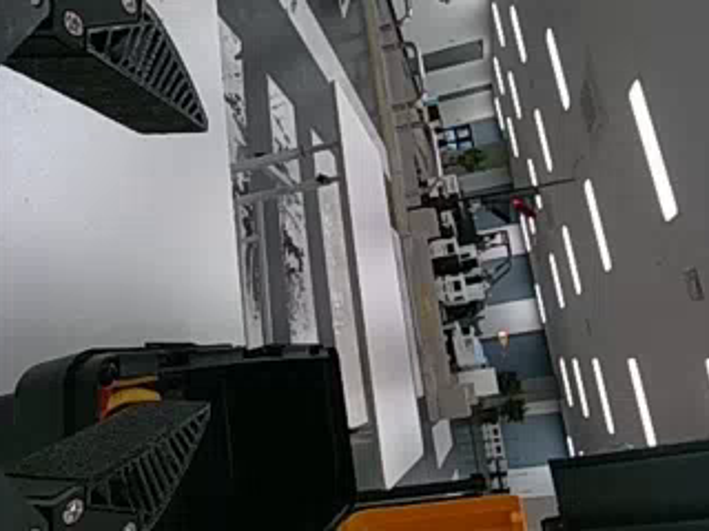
the spot at (286, 304) z distance from camera (m):
2.7
the spot at (368, 308) to the spot at (65, 140) depth separation (m):
0.9
point-to-point distance the spot at (368, 308)–the spot at (335, 315) (m):
2.1
distance camera to the spot at (630, 503) (m):
1.4
depth to the spot at (348, 377) (m):
3.5
